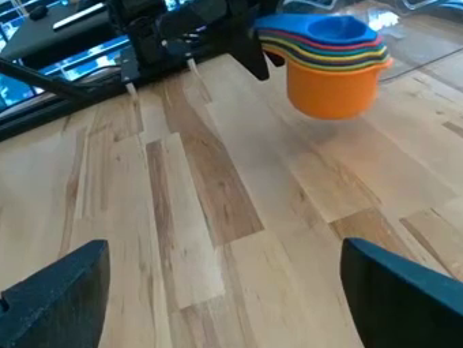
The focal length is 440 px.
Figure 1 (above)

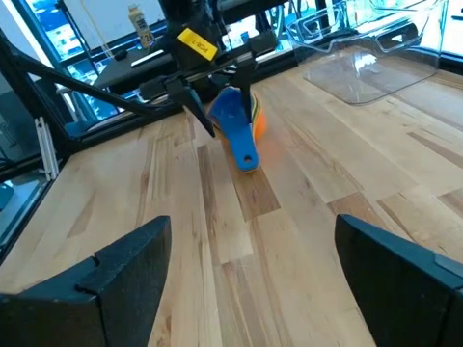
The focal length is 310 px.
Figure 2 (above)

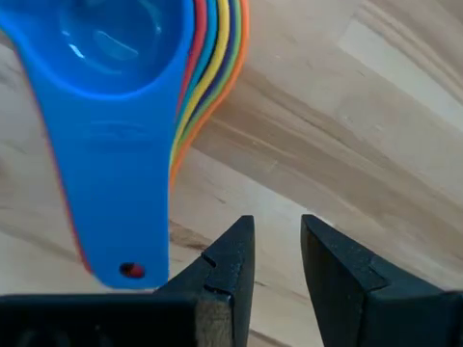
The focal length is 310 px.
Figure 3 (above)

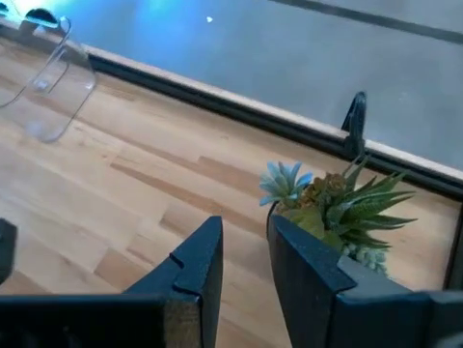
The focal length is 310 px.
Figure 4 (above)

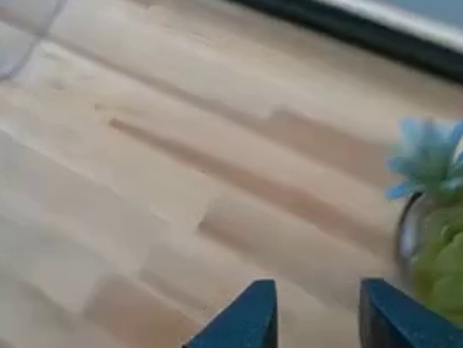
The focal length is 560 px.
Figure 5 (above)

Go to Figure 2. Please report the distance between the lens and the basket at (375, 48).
Maybe 45.1 centimeters.
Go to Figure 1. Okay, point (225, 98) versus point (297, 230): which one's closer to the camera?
Point (297, 230), by the look of it.
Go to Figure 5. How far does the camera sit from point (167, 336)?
Estimated at 38.4 centimeters.
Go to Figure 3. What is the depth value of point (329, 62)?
Depth: 17.1 centimeters.
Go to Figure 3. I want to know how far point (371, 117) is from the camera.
Around 17.8 centimeters.
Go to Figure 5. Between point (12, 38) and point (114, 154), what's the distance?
I'd say 16.1 centimeters.
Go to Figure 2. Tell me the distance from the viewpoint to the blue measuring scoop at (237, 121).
Its depth is about 40.9 centimeters.
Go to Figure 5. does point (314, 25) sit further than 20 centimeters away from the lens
Yes.
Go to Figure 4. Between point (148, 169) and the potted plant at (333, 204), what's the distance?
Around 26.2 centimeters, point to point.
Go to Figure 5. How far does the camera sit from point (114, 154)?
That's 44.8 centimeters.
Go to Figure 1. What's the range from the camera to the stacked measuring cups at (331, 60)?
The stacked measuring cups at (331, 60) sits about 37.2 centimeters away.
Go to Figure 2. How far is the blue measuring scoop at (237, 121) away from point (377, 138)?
Straight line: 18.1 centimeters.
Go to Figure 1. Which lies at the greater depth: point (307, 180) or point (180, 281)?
It's point (307, 180).
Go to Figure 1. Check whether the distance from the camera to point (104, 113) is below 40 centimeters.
No.
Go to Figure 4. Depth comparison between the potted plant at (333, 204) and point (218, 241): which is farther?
That's the potted plant at (333, 204).
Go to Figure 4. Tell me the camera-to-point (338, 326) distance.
5.8 centimeters or so.
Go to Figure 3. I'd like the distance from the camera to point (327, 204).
Around 18.9 centimeters.
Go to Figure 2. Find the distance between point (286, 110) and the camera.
Approximately 55.6 centimeters.
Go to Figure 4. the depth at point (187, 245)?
Somewhere near 8.0 centimeters.
